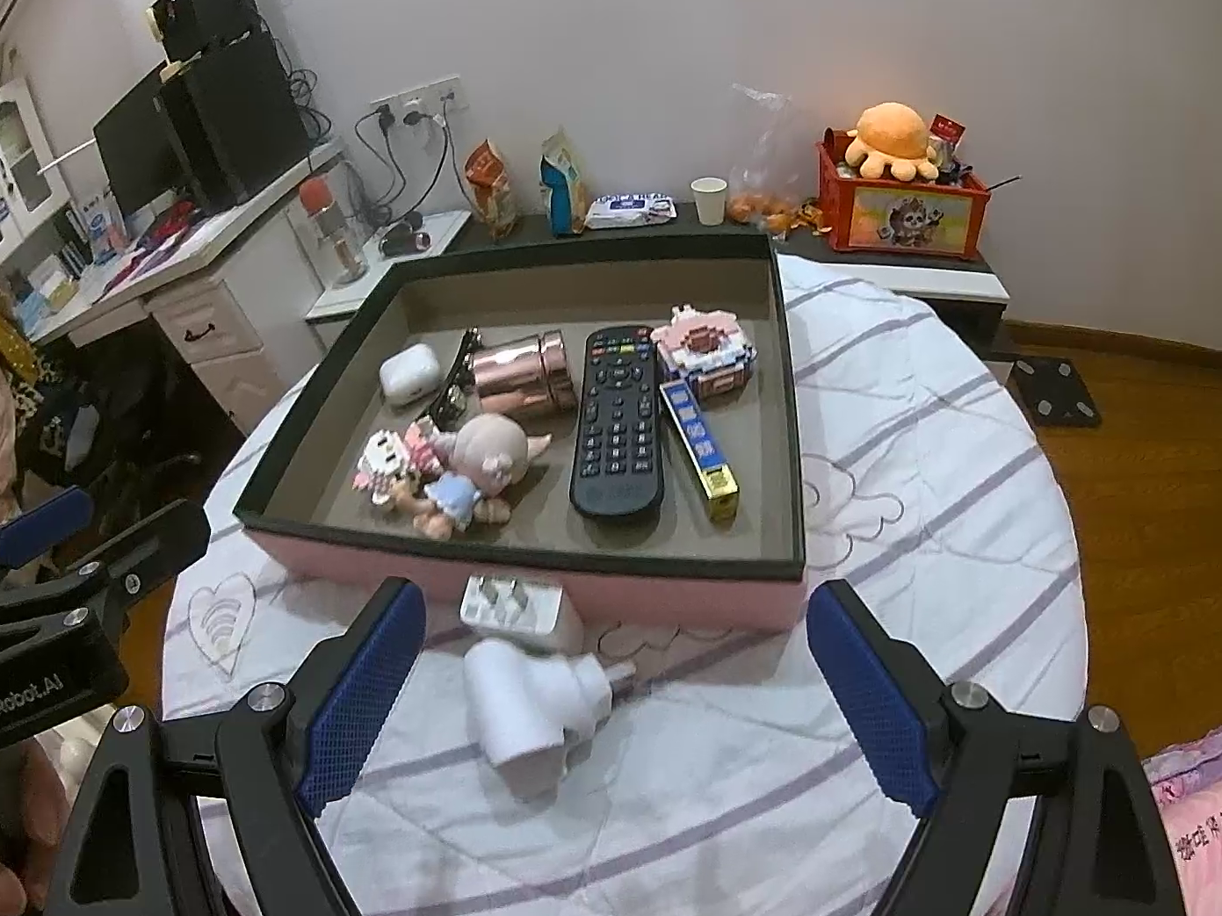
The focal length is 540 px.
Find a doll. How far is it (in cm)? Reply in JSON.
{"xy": [493, 452], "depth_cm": 26.0}
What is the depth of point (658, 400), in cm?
30.0
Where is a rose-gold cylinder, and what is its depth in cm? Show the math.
Location: (523, 377)
Edge pixels: (476, 389), (568, 369)
Apparent size = sqrt((568 - 476)^2 + (389 - 369)^2) = 94 px
Physical size: about 5.2 cm
Depth = focal length * physical size / apparent size = 540 * 5.2 / 94 = 29.9 cm
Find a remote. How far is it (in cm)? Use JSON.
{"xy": [615, 479], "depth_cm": 25.8}
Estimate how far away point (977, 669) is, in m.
0.180
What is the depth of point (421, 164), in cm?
114.0
